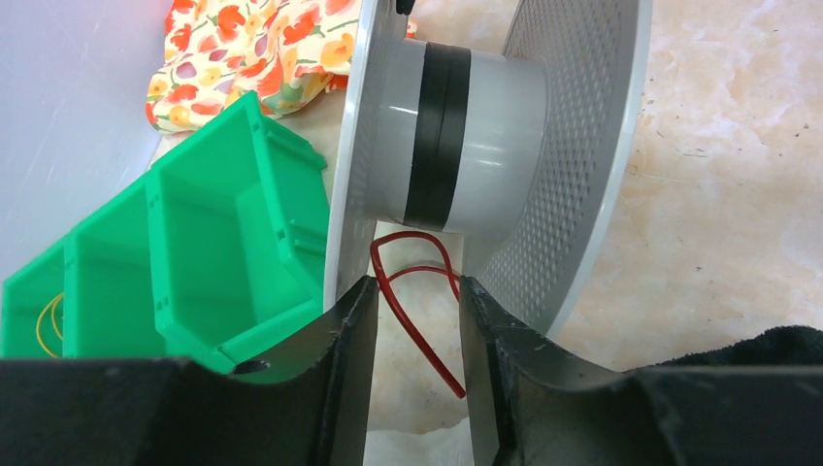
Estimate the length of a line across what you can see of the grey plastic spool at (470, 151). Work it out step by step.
Actual size ≈ 7.1 cm
Endpoints: (341, 135), (622, 170)
Size in the image = √((622 - 341)² + (170 - 135)²) = 283 px
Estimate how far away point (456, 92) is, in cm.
15.4
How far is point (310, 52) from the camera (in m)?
0.32
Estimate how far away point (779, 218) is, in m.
0.22
